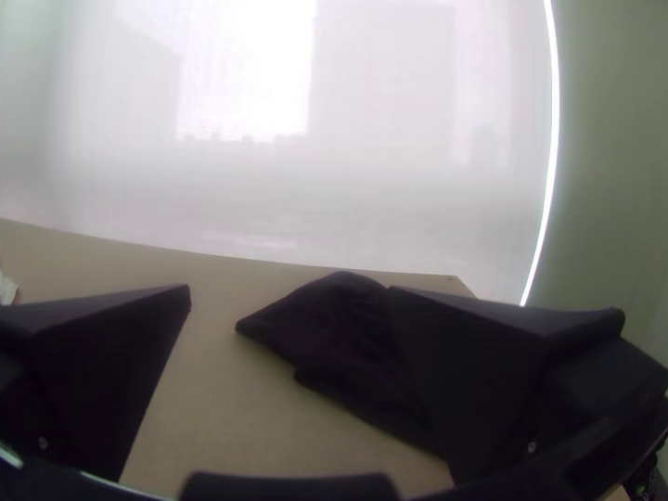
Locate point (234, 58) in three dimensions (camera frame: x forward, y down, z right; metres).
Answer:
(0.554, -0.399, -0.200)

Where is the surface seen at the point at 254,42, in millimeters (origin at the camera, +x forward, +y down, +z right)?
(544, -431, -155)

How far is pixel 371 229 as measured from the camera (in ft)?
2.214

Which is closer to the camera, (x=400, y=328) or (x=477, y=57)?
(x=400, y=328)

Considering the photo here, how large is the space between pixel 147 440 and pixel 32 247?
52.5cm

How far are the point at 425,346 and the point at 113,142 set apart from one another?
800 millimetres

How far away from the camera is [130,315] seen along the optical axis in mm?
63

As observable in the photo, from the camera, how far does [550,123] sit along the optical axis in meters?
0.615

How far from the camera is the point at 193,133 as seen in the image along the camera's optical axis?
0.601 meters

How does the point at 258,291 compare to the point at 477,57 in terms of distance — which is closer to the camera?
the point at 258,291

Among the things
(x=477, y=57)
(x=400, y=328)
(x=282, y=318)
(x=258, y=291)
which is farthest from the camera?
(x=477, y=57)

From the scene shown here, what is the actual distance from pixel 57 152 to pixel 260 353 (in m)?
0.810

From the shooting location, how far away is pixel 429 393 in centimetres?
8.2

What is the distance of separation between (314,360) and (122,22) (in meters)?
0.844

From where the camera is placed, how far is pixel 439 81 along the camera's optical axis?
582 millimetres

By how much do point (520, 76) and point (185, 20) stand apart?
2.600ft

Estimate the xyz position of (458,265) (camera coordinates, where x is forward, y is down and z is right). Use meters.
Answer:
(0.715, 0.042, 0.296)

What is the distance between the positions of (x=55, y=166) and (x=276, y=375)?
84.3 cm

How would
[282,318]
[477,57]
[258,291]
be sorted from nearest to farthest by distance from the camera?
[282,318], [258,291], [477,57]

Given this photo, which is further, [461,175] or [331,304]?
[461,175]

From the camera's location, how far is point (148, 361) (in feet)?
0.229

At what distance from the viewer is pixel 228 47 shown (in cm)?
54.5

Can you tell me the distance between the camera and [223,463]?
180 millimetres
